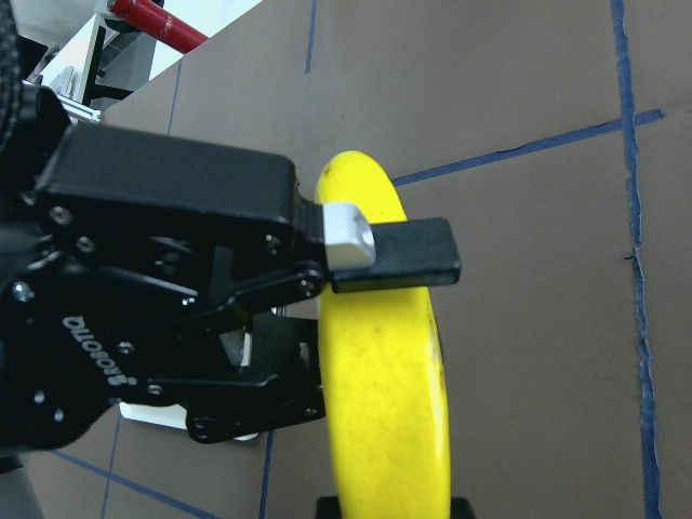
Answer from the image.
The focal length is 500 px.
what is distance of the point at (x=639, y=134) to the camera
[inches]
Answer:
15.4 in
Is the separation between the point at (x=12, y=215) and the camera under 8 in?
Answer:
Yep
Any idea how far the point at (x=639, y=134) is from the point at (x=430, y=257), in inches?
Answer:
13.1 in
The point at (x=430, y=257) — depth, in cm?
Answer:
14.6 cm
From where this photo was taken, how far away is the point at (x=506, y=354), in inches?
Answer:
16.6 in
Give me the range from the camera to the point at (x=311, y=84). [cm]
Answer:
70.0 cm
